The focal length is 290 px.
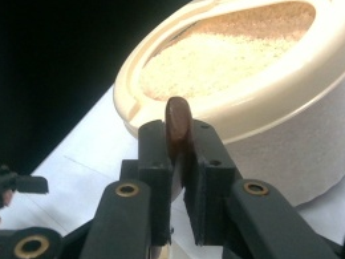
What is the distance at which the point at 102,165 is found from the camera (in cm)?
45.3

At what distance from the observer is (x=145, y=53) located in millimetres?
283

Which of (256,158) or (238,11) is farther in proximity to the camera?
(238,11)

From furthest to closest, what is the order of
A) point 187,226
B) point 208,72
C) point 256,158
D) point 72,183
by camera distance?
point 72,183 > point 187,226 > point 208,72 > point 256,158

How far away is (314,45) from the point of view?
6.53 inches

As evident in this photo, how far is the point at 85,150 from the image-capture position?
507 millimetres

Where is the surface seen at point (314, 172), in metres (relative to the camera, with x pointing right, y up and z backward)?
(0.102, -0.031, -0.217)

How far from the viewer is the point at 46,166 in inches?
21.00

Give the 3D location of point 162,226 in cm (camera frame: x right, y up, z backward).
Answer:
(-0.3, -2.7, -8.2)

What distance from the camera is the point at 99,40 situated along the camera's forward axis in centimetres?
134.0

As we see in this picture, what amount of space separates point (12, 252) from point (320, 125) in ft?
0.624

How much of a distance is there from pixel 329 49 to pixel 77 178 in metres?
0.401

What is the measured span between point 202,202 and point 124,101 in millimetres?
158

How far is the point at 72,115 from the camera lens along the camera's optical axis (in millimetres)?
1285

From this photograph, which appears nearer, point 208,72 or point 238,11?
point 208,72

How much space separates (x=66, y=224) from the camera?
397 millimetres

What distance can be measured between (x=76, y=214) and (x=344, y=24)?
377mm
